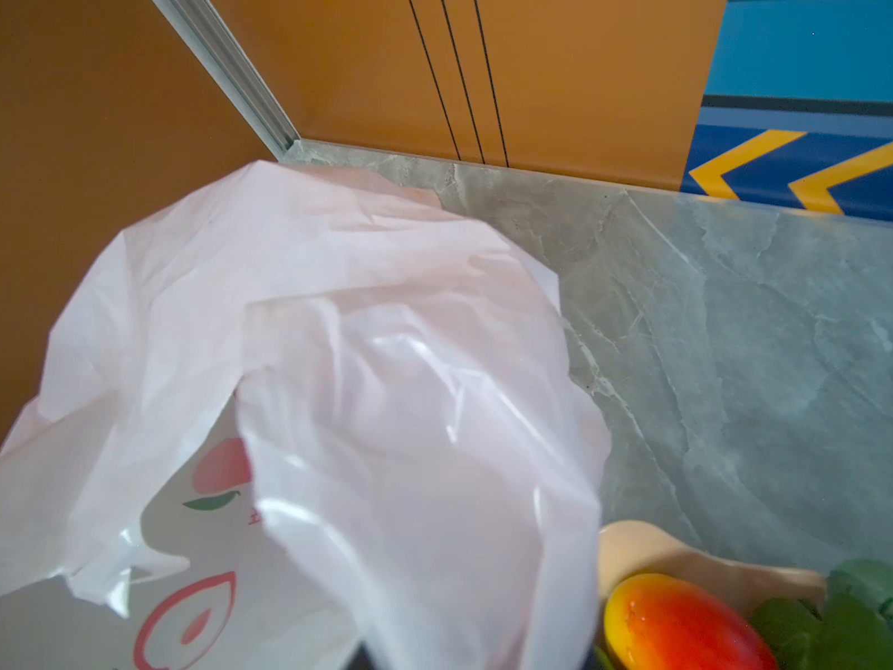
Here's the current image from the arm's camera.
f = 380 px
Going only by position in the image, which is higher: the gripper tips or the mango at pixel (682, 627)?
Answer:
In the image, the gripper tips appear higher than the mango at pixel (682, 627).
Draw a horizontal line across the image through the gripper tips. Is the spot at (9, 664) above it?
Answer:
No.
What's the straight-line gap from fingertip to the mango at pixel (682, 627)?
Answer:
Something like 12.3 centimetres.
